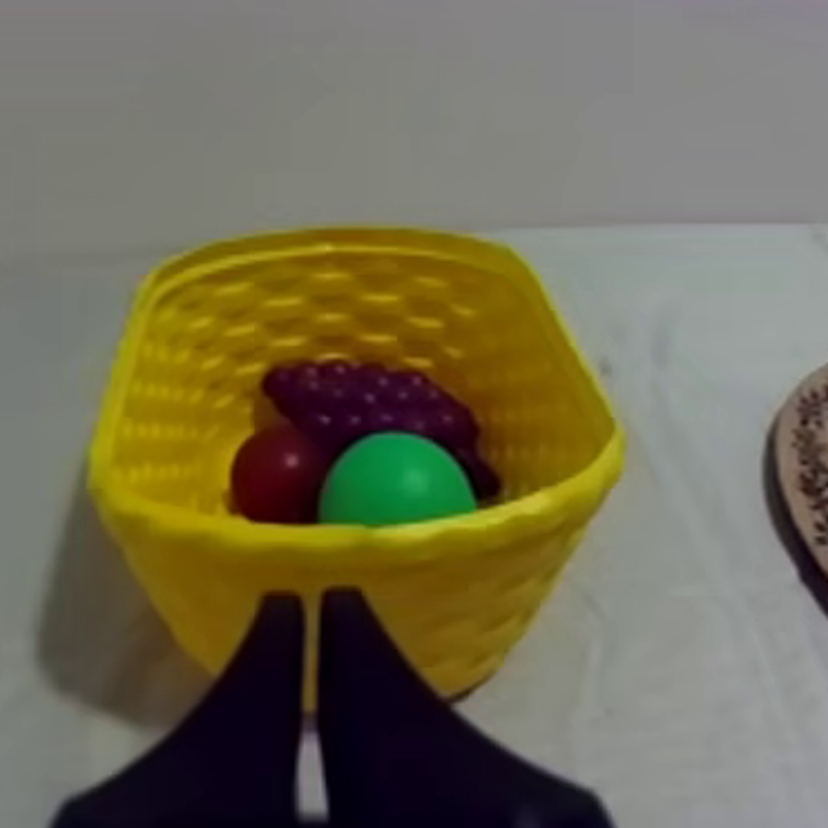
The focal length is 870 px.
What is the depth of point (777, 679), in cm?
30.1
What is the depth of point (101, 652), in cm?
35.9
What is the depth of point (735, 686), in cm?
30.4
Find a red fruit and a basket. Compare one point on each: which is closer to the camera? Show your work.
Red fruit: at (282, 463), depth ≈ 39.0 cm
Basket: at (418, 300), depth ≈ 43.5 cm
Comparison: 39.0 < 43.5
Answer: red fruit
